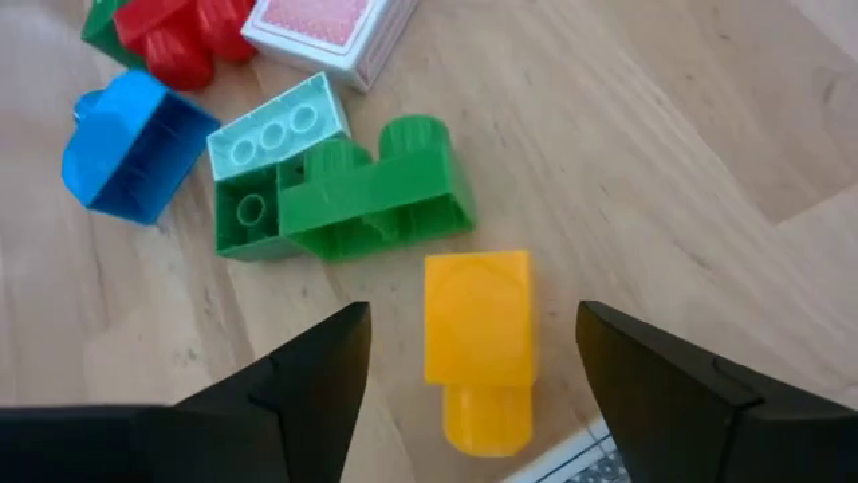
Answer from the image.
Query: End effector frame, image vertical: up or down toward the yellow block seen at (480, 334)?
Result: Down.
Query: Which way should the end effector shift to line up with the green block seen at (368, 207), left or right?
Result: Left.
Query: gripper has to go right for the red block seen at (177, 31)?
Result: No.
Query: how far left or right do the fingers have to go to be in line with the blue block seen at (114, 181)
Roughly is fine. Write numbers in words.
Result: Left by sixteen centimetres.
Query: Which direction, up or down in its own view, must the hand go to point right at the green block seen at (368, 207)?
Result: Up.
